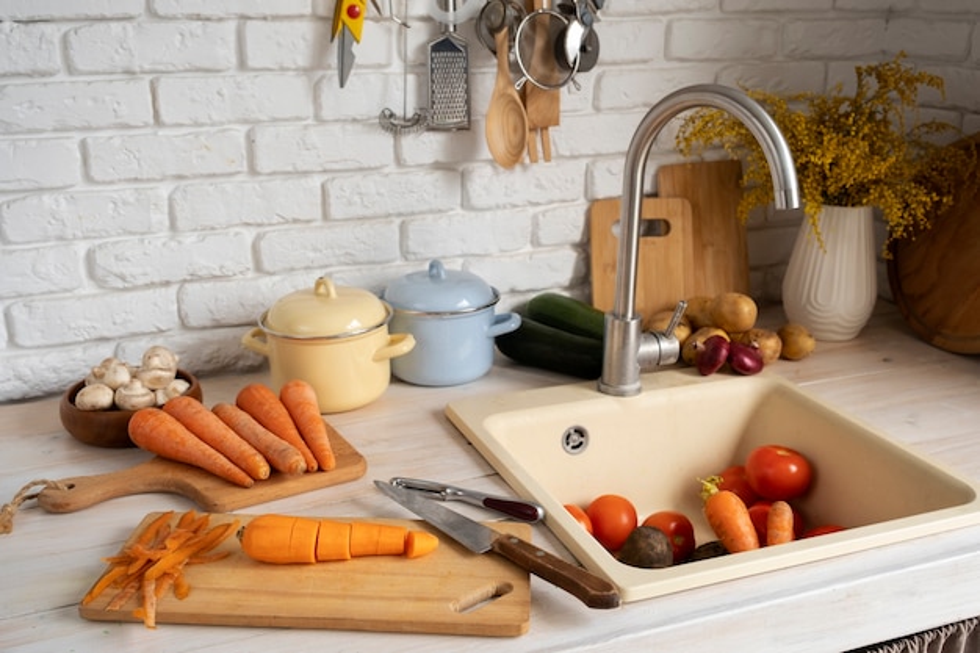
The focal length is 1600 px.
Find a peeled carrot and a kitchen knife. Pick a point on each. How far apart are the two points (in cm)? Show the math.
Peeled carrot: at (327, 541), depth ≈ 167.9 cm
Kitchen knife: at (509, 550), depth ≈ 168.1 cm
Difference across the image ≈ 19.1 cm
Depth difference = 168.1 - 167.9 = 0.2 cm
Straight-line distance = √(difference across the image² + depth difference²) = √(19.1² + 0.2²) = 19.1 cm
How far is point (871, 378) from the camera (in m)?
2.218
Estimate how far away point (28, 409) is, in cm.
210.1
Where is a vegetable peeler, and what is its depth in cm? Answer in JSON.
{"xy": [473, 498], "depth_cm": 182.5}
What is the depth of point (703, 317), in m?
2.289
